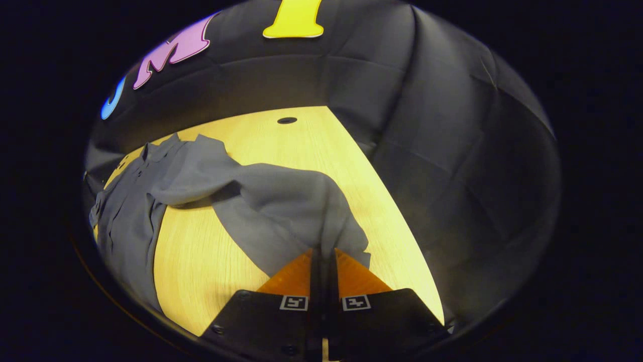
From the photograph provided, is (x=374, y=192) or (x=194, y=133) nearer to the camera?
(x=374, y=192)

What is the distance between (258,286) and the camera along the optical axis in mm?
115

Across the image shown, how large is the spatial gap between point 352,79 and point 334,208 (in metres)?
0.476

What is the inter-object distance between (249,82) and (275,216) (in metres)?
0.470

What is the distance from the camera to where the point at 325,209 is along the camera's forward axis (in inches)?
6.96

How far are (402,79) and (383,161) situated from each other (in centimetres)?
33.6

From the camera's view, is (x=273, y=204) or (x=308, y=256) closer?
(x=308, y=256)

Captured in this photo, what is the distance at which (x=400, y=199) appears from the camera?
1.717 ft

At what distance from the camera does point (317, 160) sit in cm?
26.6

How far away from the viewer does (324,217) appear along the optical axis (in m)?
0.171

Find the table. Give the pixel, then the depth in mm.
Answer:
(301, 146), 302 mm

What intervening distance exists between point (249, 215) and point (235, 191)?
0.158ft

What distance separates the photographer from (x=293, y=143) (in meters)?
0.310

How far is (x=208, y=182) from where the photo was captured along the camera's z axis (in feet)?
0.627

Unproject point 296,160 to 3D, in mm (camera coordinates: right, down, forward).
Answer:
(-44, -47, 265)

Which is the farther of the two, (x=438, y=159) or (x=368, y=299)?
(x=438, y=159)

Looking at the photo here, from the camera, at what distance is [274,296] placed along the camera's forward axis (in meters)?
0.064

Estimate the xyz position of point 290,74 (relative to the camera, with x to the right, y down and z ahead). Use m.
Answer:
(-0.096, -0.383, 0.373)
